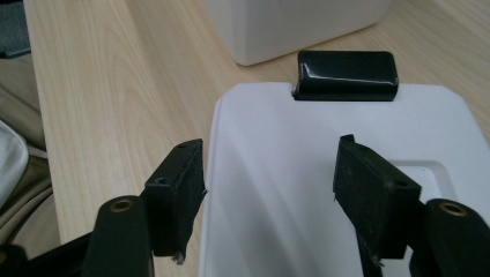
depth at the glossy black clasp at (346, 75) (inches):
7
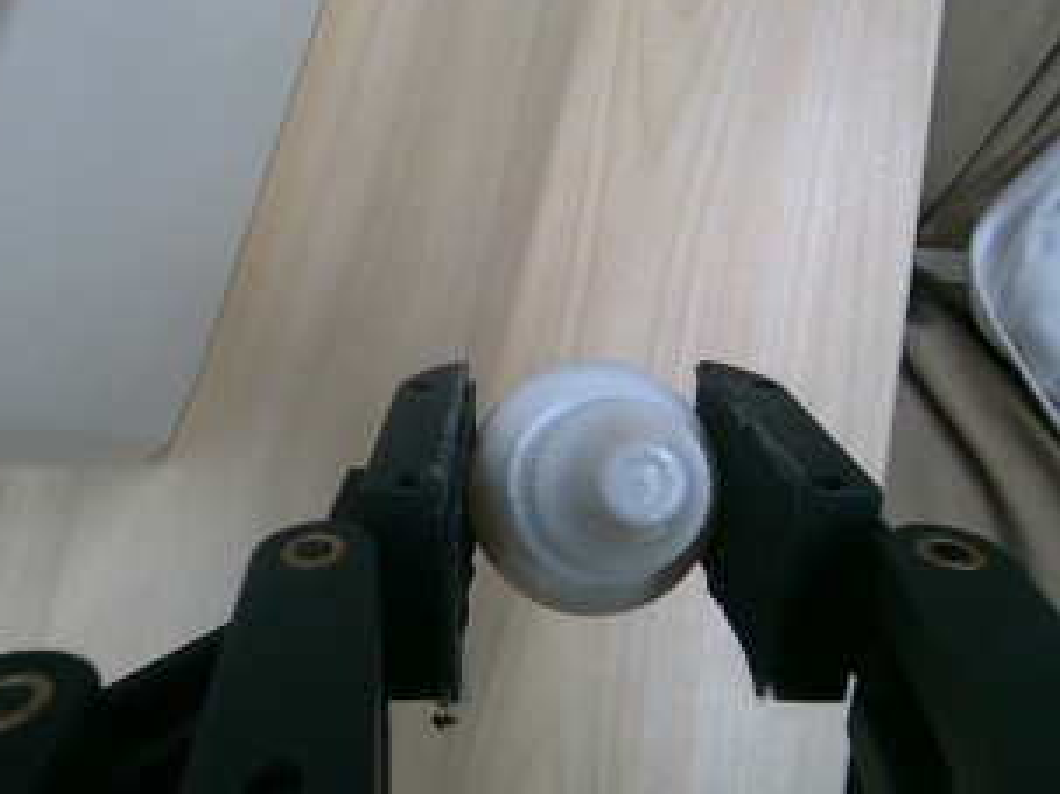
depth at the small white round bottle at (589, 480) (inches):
3
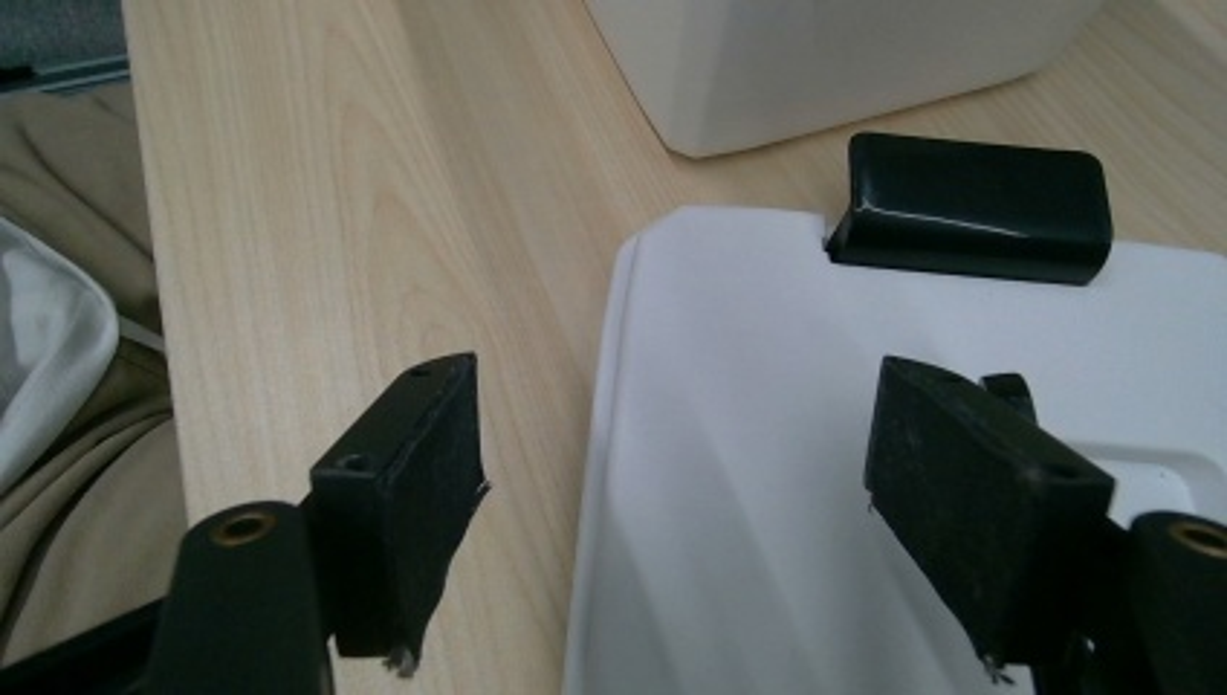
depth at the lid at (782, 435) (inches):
6
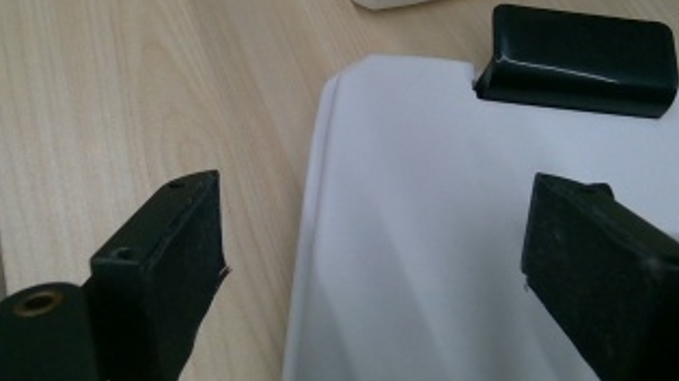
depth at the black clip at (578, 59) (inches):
6
